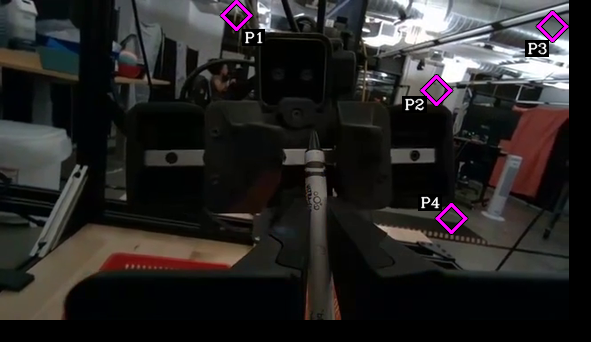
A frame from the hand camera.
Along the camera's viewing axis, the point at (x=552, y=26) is three hundred eighty-eight centimetres out.
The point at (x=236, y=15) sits four hundred fifty-four centimetres from the camera.
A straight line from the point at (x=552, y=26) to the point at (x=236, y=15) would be four hundred forty-eight centimetres long.
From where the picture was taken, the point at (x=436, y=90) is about four hundred ninety-two centimetres away.
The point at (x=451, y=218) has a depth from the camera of three hundred fifty centimetres.
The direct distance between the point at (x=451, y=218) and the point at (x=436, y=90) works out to two hundred forty-five centimetres.
